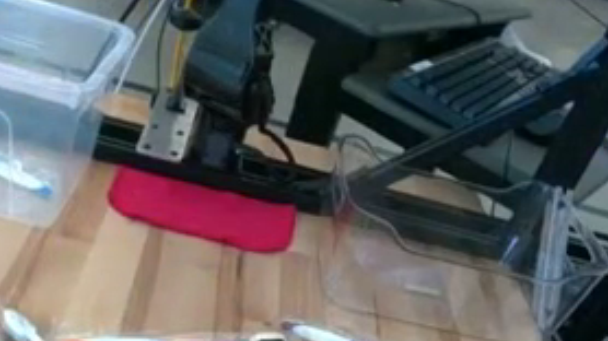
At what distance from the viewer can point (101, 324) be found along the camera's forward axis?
1.758ft

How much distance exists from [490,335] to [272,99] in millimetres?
333

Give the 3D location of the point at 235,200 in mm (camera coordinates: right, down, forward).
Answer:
(-75, 32, 758)

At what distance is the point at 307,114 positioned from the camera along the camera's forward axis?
3.461 feet

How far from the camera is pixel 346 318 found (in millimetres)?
640

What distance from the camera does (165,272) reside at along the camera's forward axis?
617 mm

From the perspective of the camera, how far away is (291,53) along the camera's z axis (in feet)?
3.476

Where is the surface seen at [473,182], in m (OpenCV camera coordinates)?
(0.206, 0.017, 0.896)

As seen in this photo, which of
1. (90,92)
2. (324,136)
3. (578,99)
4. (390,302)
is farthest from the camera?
(324,136)

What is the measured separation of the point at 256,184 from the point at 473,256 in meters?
0.255

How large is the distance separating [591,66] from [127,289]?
1.608 feet

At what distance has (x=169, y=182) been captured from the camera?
745 millimetres

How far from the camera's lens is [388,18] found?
1044mm

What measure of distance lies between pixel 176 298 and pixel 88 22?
289mm

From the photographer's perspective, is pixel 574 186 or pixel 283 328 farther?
pixel 574 186

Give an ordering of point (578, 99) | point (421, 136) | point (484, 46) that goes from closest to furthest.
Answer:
point (578, 99) < point (421, 136) < point (484, 46)

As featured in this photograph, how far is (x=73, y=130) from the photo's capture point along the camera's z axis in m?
0.589

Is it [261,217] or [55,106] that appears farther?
[261,217]

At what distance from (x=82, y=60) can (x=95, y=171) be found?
11.3 cm

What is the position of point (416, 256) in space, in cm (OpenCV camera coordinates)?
(10.9, 8.6, 70.2)

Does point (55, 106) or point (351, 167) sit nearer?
point (55, 106)

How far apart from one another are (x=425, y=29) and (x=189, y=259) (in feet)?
1.931

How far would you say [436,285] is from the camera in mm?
709
